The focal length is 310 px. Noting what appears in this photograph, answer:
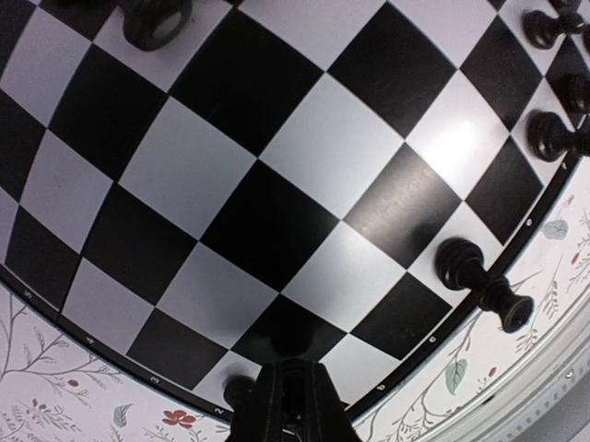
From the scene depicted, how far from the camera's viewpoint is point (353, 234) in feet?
0.321

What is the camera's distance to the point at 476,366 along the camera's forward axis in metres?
0.150

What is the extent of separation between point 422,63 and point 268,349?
0.364 ft

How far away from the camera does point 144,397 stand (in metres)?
0.136

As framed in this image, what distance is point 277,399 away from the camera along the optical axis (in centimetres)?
7.2

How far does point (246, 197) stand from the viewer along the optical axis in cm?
9.2

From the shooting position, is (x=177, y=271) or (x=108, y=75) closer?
(x=108, y=75)

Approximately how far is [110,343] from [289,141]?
0.104 meters

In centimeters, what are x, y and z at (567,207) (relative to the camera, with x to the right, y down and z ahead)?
(14.8, -0.5, 12.4)

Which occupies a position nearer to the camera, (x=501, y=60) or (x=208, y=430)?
(x=501, y=60)

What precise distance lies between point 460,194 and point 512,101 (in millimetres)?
41

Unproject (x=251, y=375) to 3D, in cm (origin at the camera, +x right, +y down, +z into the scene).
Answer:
(-1.6, 6.3, 11.3)

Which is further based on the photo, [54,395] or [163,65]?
[54,395]

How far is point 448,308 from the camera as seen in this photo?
11.1 centimetres

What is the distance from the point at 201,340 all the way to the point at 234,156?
67 millimetres

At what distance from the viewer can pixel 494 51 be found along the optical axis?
0.272ft

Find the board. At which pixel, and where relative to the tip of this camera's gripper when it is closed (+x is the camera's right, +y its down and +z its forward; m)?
(277, 185), offset (-0.005, -0.061, -0.002)

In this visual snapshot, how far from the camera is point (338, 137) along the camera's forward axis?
88mm
